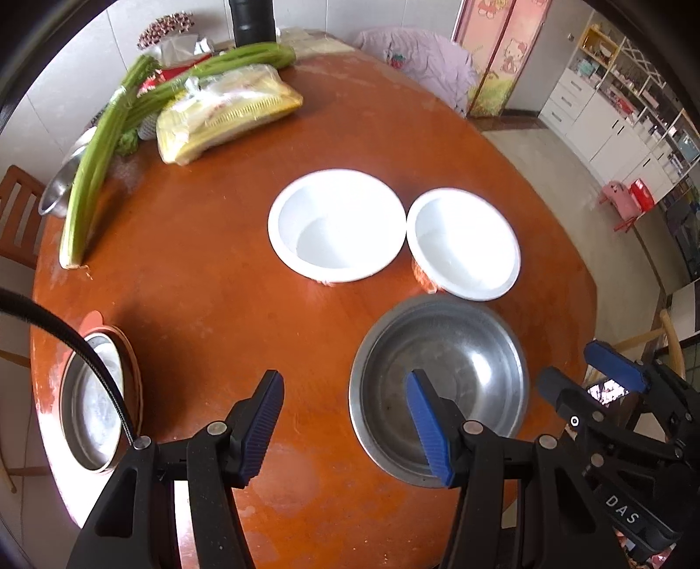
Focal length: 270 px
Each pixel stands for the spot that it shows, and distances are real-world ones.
Between the spot at pixel (x=129, y=200) and the spot at pixel (x=524, y=293), the distance is 53cm.
Taking depth into account, the spot at pixel (x=440, y=100) and the spot at pixel (x=544, y=409) are 52cm apart.
Of the spot at pixel (x=129, y=200) and the spot at pixel (x=544, y=409), the one with the larger depth is the spot at pixel (x=129, y=200).
Weighing the spot at pixel (x=152, y=145) against the spot at pixel (x=272, y=352) for camera distance, the nearer is the spot at pixel (x=272, y=352).
Comparing the spot at pixel (x=524, y=293) and the spot at pixel (x=440, y=100), the smaller distance from the camera belongs to the spot at pixel (x=524, y=293).
The estimated depth of the spot at pixel (x=468, y=309) from the camera is 20cm.
